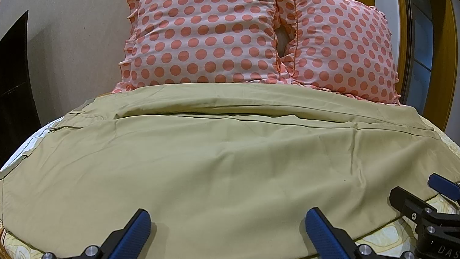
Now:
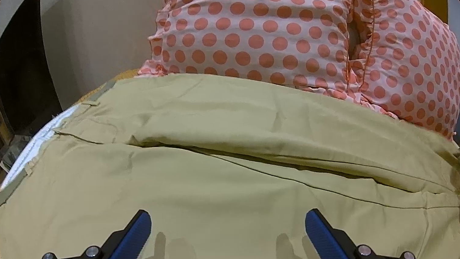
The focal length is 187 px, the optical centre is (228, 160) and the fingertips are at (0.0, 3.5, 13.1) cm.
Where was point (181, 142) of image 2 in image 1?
[150, 110]
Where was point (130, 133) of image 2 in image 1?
[113, 114]
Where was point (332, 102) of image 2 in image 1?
[265, 85]
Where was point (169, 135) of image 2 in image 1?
[142, 107]
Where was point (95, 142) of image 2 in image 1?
[87, 126]
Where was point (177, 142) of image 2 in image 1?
[148, 111]
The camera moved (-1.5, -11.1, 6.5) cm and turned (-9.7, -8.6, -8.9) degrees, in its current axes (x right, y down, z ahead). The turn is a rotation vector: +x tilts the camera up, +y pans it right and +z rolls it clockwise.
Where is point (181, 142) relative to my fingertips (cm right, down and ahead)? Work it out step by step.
Same point in image 1: (150, 110)
Lens distortion: too large to triangulate
Estimated depth ≈ 18.1 cm
Right of the camera ≈ -4.8 cm
Down from the camera ≈ -1.8 cm
From the fingertips = (right, down, depth) - fingertips = (-4.8, -1.8, 18.1) - (0.0, 3.5, 13.1) = (-4.8, -5.3, 5.0) cm
Between the fingers? no
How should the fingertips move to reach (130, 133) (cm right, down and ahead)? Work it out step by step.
Same point in image 1: (113, 114)
Lens distortion: too large to triangulate
Estimated depth ≈ 19.7 cm
Right of the camera ≈ -11.7 cm
Down from the camera ≈ -3.1 cm
From the fingertips = (right, down, depth) - fingertips = (-11.7, -3.1, 19.7) - (0.0, 3.5, 13.1) = (-11.7, -6.6, 6.6) cm
Between the fingers? no
